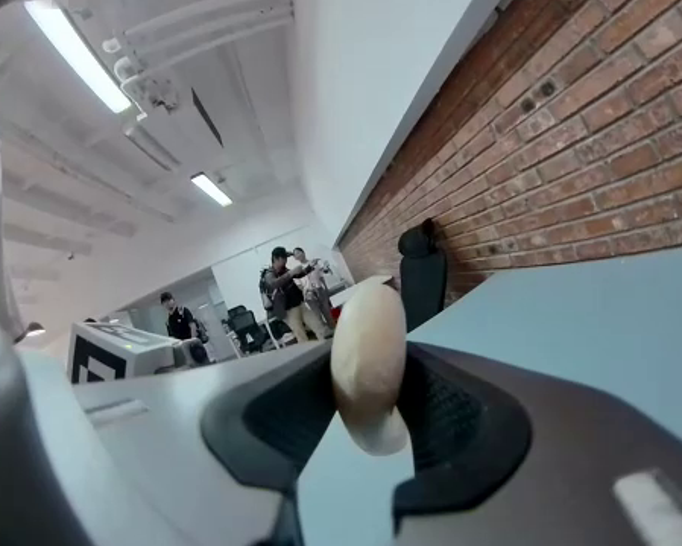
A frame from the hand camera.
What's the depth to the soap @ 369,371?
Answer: About 9.0 cm from the camera.
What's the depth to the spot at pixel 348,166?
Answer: About 142.6 cm from the camera.
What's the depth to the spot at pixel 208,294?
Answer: About 498.1 cm from the camera.
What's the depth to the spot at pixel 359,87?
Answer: About 80.3 cm from the camera.
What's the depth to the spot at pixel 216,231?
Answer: About 443.8 cm from the camera.
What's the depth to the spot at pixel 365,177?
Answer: About 123.7 cm from the camera.
